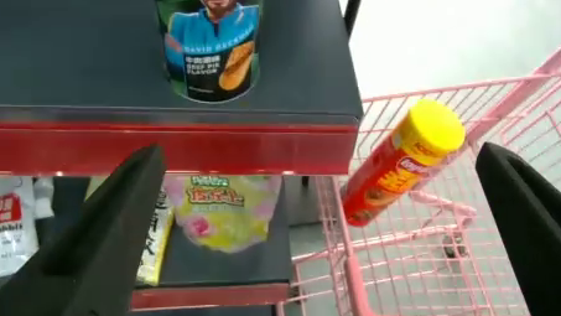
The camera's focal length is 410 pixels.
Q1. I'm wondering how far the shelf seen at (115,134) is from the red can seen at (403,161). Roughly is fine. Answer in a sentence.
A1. The actual distance between the red can seen at (403,161) and the shelf seen at (115,134) is close to 32 centimeters.

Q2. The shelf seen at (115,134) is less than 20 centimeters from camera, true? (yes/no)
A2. no

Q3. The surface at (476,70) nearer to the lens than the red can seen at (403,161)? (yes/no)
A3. no

